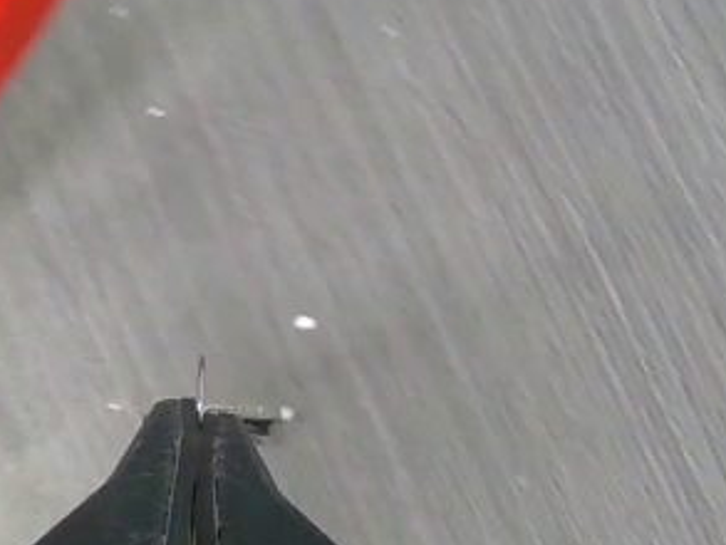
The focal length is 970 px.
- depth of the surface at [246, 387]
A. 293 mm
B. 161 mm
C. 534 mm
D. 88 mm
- A.
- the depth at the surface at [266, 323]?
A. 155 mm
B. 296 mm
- B.
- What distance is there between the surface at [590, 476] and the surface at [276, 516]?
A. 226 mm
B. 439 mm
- A.
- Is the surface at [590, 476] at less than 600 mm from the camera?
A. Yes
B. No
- A.
